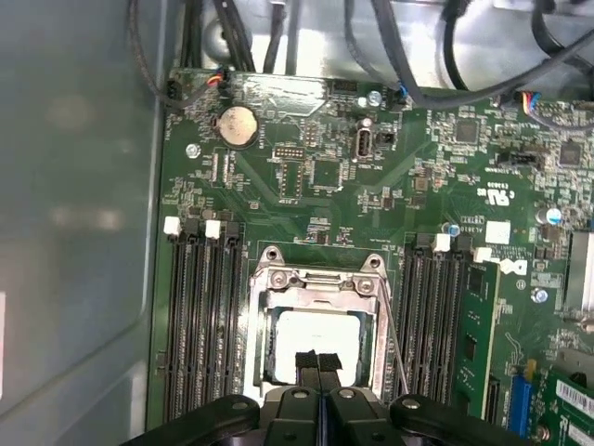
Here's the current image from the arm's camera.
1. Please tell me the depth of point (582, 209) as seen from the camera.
Around 8.0 inches.
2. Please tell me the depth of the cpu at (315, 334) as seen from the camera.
Around 7.7 inches.
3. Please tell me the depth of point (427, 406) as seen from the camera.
Around 4.2 inches.
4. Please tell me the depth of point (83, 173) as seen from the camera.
Around 5.2 inches.
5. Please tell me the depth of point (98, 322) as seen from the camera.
Around 6.0 inches.
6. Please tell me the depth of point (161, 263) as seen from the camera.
Around 7.9 inches.
